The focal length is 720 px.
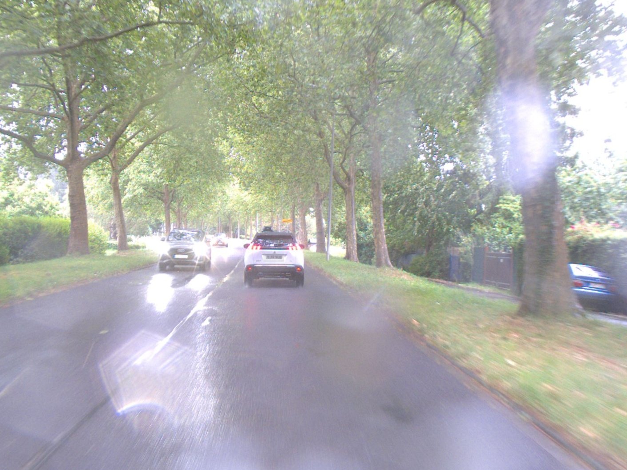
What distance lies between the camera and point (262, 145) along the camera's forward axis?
174ft

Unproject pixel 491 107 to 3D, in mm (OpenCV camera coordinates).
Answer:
(4311, -2953, 17457)

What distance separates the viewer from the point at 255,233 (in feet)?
66.5

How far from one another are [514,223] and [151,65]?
23.1 m

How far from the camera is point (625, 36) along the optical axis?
817 centimetres

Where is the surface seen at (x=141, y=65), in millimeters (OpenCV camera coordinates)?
(-5477, -5166, 22812)

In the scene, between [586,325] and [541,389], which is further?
[586,325]

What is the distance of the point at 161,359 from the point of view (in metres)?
8.41

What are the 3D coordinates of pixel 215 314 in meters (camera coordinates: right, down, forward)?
(-1.78, 1.37, 12.98)

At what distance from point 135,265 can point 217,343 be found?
1948 centimetres

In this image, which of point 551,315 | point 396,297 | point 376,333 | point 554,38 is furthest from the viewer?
point 396,297

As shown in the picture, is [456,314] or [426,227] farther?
[426,227]

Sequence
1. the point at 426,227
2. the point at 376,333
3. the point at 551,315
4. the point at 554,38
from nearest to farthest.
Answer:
the point at 554,38 < the point at 376,333 < the point at 551,315 < the point at 426,227

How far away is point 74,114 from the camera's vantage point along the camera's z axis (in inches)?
1294

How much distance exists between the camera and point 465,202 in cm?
4954

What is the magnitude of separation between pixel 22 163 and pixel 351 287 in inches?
1159

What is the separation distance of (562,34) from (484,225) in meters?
31.1

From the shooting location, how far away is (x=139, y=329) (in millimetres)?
11074

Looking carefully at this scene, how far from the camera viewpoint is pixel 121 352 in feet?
29.2

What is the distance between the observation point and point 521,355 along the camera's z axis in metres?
8.56

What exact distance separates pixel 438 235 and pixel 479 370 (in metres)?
37.2

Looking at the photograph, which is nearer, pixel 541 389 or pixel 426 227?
pixel 541 389

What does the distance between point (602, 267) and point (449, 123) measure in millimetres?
6923
